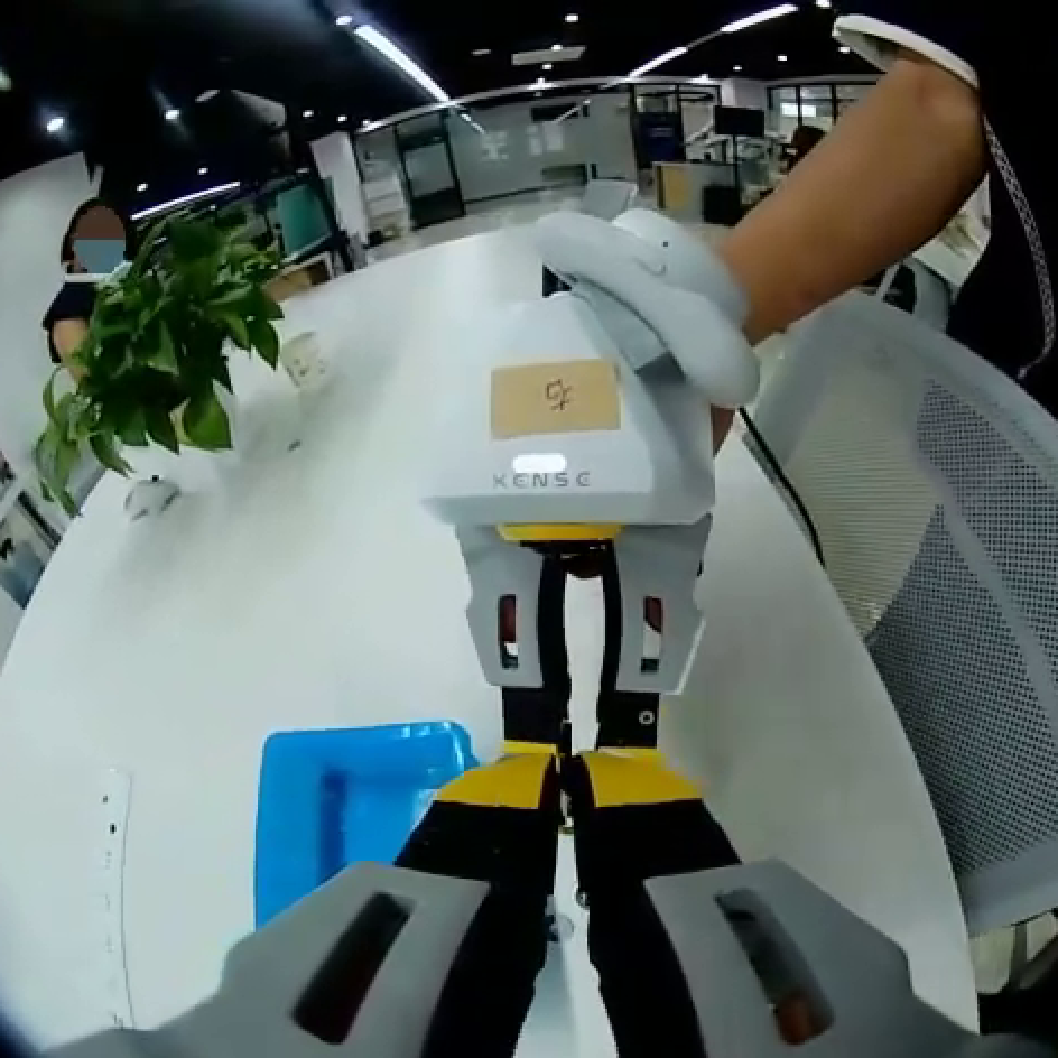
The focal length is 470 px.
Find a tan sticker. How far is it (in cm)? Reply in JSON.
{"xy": [545, 397], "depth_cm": 9.0}
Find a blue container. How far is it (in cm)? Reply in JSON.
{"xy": [346, 794], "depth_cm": 23.0}
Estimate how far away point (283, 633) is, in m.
0.32
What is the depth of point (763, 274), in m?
0.15
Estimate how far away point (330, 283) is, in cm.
129.6
